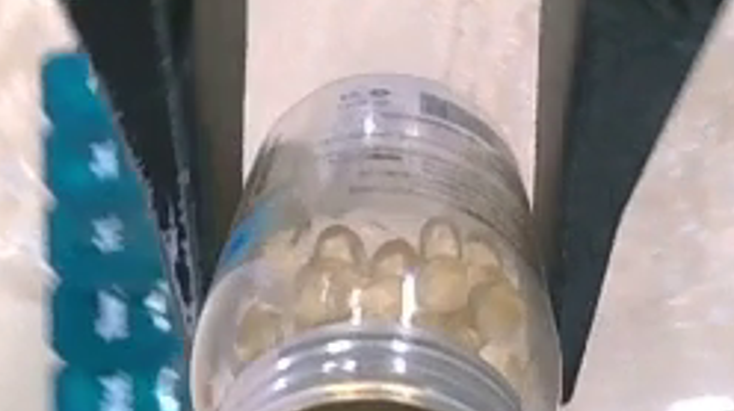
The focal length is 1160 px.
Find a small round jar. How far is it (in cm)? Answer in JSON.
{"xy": [377, 341], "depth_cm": 13.1}
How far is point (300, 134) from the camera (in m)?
0.181
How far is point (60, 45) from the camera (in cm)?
42.9
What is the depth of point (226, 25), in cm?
18.1
